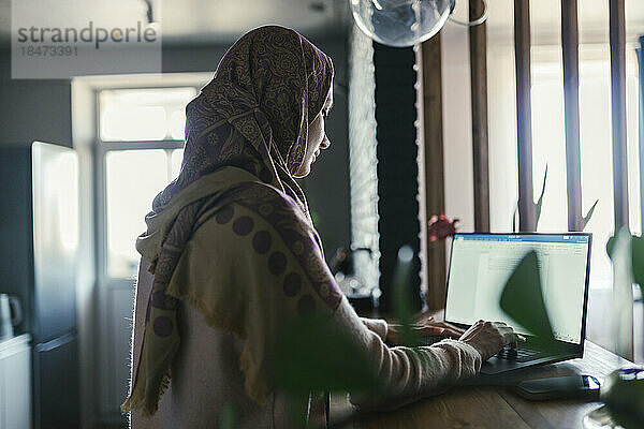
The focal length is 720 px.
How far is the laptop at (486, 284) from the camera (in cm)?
145.0
